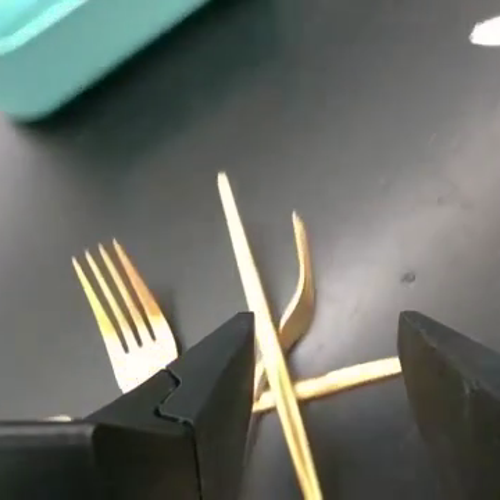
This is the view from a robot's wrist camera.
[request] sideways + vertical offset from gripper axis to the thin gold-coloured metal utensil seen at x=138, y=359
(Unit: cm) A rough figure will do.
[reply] 7 left, 5 down
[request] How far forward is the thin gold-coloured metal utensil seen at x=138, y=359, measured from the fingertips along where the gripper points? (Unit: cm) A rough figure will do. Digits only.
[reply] 6
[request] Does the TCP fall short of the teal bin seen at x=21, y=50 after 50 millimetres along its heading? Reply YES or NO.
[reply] YES
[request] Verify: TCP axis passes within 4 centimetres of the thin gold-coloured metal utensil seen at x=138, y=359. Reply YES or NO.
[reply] NO
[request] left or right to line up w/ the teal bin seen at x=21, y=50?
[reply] left
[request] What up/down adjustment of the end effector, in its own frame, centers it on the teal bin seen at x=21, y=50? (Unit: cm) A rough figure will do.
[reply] 7 up
